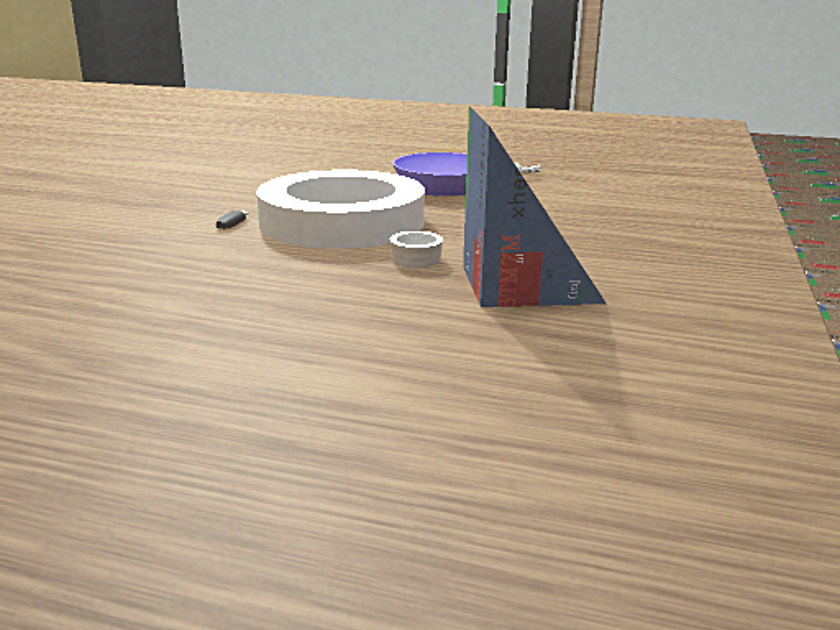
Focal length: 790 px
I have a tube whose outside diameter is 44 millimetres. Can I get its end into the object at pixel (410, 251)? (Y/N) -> N.
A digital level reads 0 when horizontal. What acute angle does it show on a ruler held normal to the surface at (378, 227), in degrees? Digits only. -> 0
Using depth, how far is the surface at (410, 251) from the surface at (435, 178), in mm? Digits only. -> 155
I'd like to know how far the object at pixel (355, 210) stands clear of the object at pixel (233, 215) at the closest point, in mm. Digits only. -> 10
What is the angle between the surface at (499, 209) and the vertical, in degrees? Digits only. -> 0
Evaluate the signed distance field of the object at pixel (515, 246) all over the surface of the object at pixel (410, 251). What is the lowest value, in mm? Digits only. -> 14
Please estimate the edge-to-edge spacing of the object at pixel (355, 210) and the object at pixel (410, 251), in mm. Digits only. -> 20
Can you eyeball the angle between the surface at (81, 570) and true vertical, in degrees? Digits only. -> 90
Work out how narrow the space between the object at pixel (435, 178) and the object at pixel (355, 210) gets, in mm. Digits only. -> 27
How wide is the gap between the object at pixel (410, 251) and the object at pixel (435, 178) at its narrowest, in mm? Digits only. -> 123
